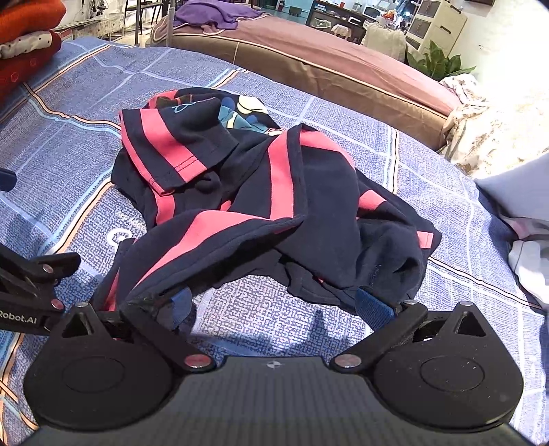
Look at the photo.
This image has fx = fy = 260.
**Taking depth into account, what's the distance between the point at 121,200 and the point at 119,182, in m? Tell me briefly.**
Roughly 0.018 metres in a straight line.

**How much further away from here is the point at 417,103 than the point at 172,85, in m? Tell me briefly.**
Close to 0.378 metres.

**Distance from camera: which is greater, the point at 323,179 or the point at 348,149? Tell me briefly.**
I'd go with the point at 348,149.

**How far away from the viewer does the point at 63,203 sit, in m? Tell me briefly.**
Roughly 0.193 metres.

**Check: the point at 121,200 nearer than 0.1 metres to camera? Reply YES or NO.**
NO.

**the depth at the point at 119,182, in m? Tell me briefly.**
Around 0.214 metres.

